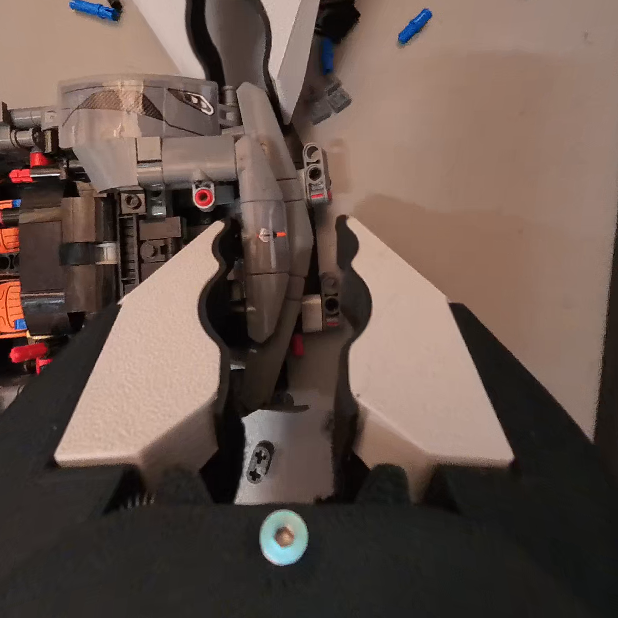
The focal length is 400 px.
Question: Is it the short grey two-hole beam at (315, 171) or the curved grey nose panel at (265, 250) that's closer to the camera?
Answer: curved grey nose panel

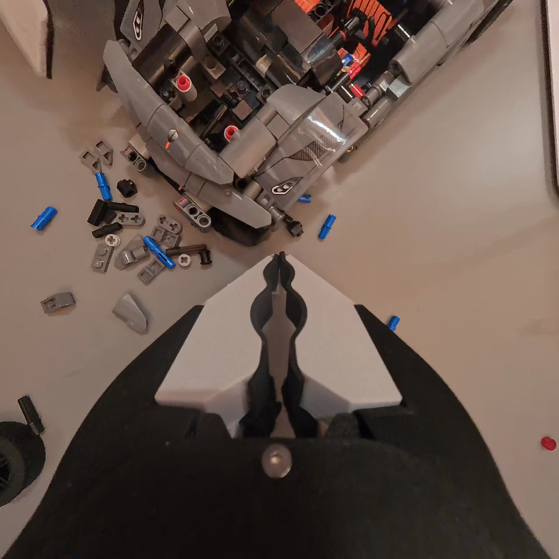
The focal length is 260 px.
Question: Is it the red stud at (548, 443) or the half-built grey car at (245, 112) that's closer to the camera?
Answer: half-built grey car

